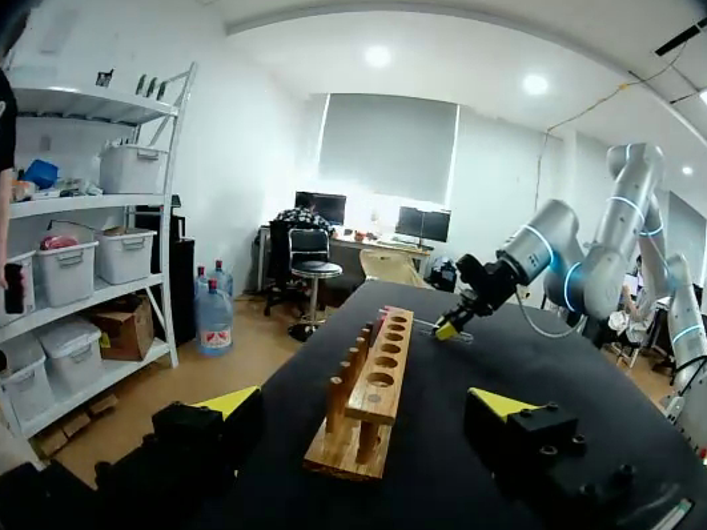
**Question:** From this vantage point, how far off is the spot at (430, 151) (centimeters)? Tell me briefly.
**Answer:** The z-distance from the camera to the spot at (430, 151) is 279 centimeters.

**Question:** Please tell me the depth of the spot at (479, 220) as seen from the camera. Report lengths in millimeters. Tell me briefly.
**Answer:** In this image, the depth of the spot at (479, 220) is roughly 2769 millimeters.

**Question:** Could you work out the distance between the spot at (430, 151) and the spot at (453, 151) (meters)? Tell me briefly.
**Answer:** Between the spot at (430, 151) and the spot at (453, 151), the distance is 0.25 meters.

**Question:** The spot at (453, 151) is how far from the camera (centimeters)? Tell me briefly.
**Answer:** Looking through the camera, the spot at (453, 151) is about 274 centimeters away.

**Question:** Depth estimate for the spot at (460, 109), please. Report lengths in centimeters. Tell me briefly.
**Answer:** The spot at (460, 109) has a depth from the camera of 264 centimeters.

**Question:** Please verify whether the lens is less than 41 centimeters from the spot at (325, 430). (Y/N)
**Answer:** Y.

